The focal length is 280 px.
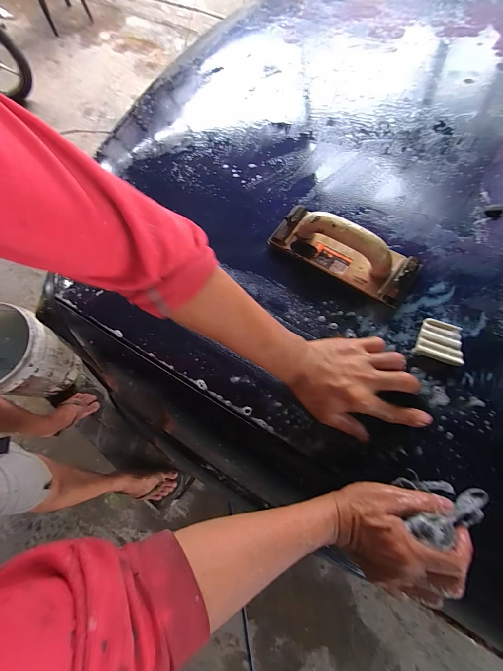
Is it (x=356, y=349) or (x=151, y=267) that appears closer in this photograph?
(x=151, y=267)

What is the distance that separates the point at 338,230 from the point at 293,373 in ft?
0.697

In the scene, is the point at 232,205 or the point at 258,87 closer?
the point at 232,205

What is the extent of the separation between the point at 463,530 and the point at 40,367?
1.167 metres

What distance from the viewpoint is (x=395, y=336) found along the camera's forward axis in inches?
15.77

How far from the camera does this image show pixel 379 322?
41.1 cm

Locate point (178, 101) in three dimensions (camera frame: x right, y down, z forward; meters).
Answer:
(-0.195, -0.620, 0.738)

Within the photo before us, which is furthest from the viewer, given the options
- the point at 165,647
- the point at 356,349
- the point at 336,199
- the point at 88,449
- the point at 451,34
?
the point at 88,449

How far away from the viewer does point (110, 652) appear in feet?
0.598

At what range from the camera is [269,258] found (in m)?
0.471

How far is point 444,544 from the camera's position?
27.0 cm

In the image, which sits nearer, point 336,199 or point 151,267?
point 151,267

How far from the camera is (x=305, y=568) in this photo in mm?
1453

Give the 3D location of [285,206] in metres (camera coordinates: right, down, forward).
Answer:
(0.062, -0.234, 0.505)

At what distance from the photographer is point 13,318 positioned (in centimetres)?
96.9

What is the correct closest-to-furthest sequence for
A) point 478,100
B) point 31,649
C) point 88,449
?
1. point 31,649
2. point 478,100
3. point 88,449

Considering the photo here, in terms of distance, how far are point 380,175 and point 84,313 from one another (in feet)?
2.025

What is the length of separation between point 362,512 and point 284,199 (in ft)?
1.626

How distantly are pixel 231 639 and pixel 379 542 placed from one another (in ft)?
5.623

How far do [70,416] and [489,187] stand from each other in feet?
4.540

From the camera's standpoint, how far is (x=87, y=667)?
0.176m

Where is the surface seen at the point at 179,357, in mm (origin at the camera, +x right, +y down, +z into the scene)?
(-120, 36, 462)

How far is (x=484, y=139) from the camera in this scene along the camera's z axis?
0.511m
